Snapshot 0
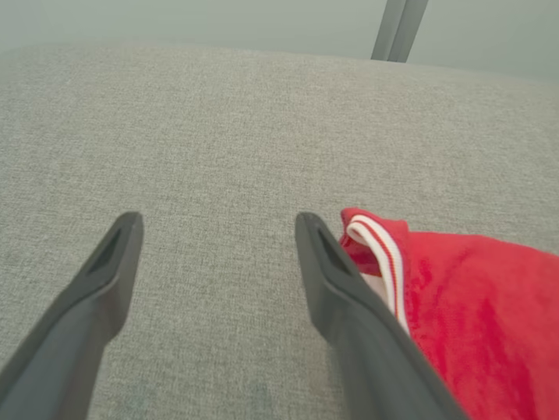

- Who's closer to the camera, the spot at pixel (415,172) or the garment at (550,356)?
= garment at (550,356)
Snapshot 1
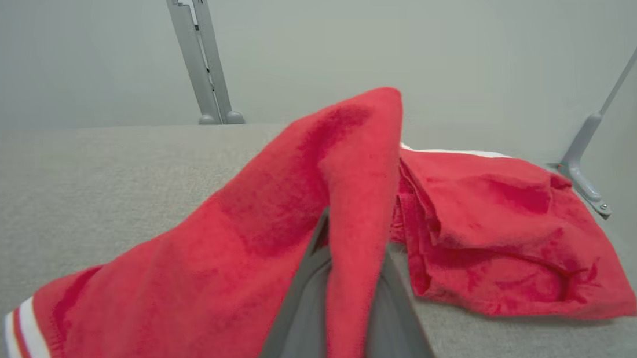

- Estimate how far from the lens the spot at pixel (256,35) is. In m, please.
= 0.623
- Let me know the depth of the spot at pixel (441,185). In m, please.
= 0.187
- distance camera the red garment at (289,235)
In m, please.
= 0.117
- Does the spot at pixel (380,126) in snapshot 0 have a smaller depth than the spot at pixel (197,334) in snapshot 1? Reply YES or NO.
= NO
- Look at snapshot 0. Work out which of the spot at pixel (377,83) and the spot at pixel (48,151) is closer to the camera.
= spot at pixel (48,151)
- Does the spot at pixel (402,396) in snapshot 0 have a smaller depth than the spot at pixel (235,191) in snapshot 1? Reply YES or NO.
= YES
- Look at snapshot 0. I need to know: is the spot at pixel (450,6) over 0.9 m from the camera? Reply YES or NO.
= NO
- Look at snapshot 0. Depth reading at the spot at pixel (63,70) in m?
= 0.328
